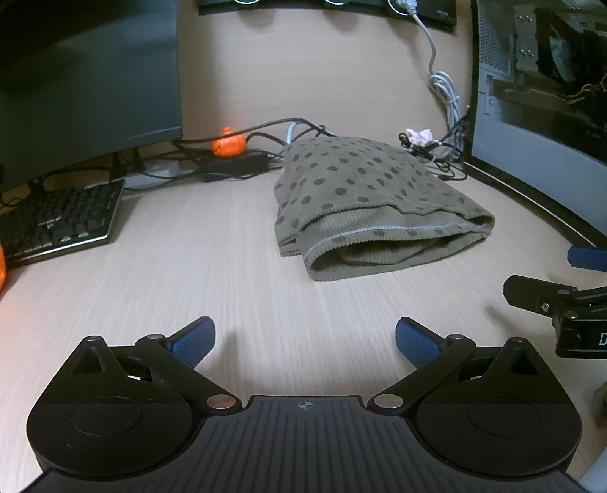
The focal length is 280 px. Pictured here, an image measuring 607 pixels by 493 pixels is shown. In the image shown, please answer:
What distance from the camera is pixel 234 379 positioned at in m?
0.14

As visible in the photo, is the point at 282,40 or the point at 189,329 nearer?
the point at 189,329

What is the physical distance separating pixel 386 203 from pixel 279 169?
271 millimetres

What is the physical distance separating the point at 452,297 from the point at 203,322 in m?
0.17

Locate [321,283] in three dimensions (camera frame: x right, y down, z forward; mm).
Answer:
(13, 25, 216)

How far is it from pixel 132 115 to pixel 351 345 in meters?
0.38

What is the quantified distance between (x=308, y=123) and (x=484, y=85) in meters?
0.33

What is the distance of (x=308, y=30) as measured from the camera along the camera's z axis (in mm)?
379

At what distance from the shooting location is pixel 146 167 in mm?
417

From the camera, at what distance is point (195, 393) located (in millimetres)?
63

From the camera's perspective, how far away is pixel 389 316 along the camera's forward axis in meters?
0.18

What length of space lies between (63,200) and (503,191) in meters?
0.70

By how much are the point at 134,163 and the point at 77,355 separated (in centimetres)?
44.5

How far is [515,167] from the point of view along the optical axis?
0.35 metres

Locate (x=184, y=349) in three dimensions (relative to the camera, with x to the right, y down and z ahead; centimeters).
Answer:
(-4.8, 4.0, 10.1)

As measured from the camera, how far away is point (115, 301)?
0.635 ft

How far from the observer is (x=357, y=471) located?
39 mm

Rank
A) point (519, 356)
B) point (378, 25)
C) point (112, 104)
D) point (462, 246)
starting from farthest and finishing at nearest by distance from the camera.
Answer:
point (378, 25), point (112, 104), point (462, 246), point (519, 356)

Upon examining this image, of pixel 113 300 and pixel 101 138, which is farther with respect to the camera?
pixel 101 138

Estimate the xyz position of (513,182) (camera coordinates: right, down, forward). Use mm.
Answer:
(334, -107, 359)

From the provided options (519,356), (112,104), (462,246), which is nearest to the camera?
(519,356)

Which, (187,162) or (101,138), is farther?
(187,162)

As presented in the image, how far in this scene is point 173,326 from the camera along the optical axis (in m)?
0.18
